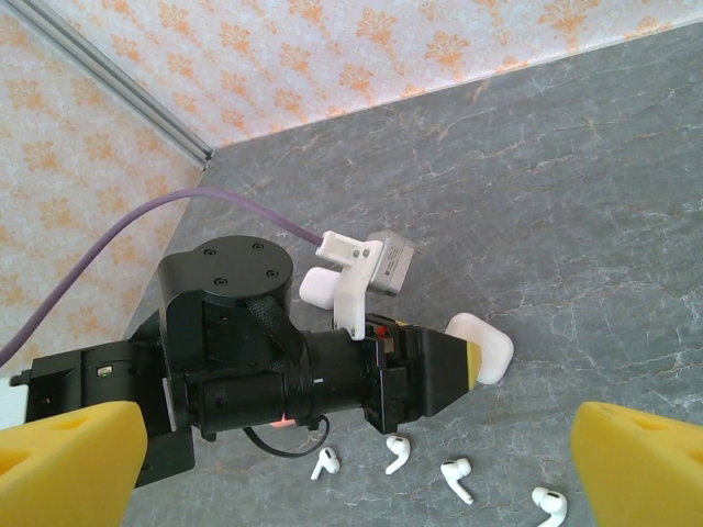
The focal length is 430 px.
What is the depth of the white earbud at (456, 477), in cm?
30.6
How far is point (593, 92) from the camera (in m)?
0.441
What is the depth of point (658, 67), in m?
0.415
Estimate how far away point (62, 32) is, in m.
0.697
